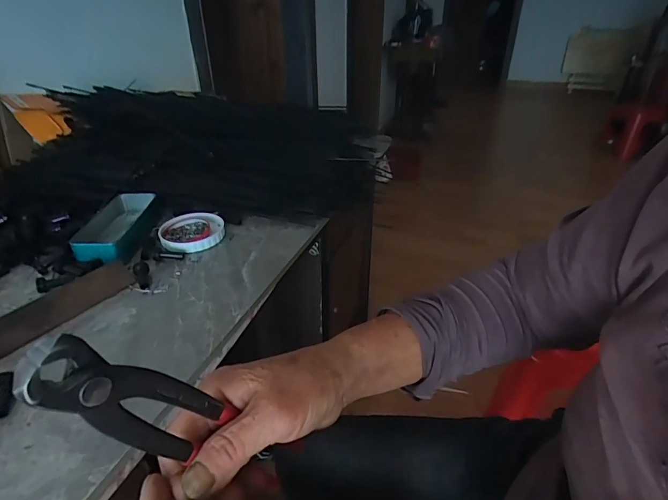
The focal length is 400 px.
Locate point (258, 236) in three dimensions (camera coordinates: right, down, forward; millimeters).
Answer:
(-112, -20, 598)

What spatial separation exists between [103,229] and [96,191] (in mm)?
64

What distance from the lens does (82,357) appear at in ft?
0.51

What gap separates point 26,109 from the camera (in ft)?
2.48

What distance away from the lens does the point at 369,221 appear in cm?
78.5

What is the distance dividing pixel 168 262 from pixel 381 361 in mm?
372

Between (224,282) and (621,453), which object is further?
(224,282)

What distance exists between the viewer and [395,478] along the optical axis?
1.588 ft

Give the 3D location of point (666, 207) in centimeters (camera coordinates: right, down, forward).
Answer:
(16.4, -2.1, 19.7)

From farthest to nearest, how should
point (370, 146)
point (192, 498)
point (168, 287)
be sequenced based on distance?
point (370, 146) > point (168, 287) > point (192, 498)

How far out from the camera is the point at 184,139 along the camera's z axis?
71.5 centimetres

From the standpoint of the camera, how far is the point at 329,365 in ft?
0.83

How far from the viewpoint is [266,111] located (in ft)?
2.68

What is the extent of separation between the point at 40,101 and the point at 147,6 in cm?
56.6

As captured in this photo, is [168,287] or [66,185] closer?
[168,287]

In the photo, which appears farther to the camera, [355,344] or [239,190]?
[239,190]

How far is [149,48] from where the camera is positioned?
4.090 feet

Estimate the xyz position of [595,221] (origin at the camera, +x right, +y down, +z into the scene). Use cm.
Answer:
(16.7, -1.8, 25.6)

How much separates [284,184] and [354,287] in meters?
0.40

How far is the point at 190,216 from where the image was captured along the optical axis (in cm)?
61.4

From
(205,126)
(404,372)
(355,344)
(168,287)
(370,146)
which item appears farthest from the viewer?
(370,146)

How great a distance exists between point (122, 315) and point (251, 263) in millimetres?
161

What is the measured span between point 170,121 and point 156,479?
643 millimetres
